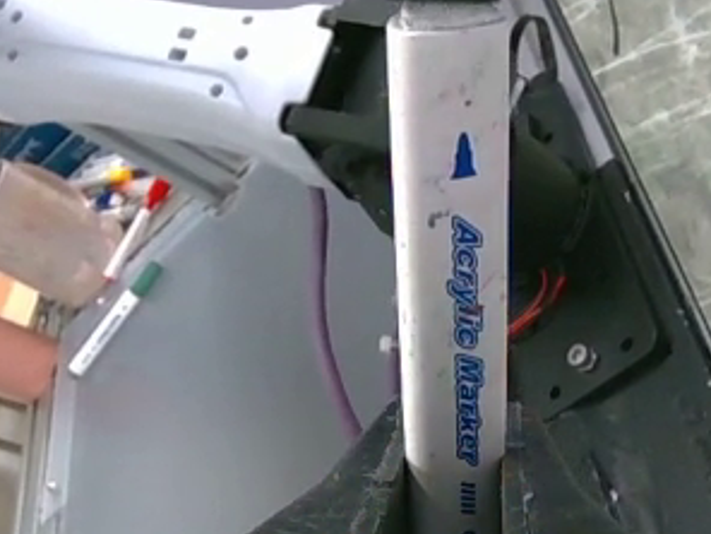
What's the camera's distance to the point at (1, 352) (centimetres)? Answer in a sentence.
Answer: Its depth is about 85.5cm.
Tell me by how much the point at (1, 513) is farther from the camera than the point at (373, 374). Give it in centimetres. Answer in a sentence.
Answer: The point at (1, 513) is farther by 176.5cm.
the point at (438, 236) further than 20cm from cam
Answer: No.
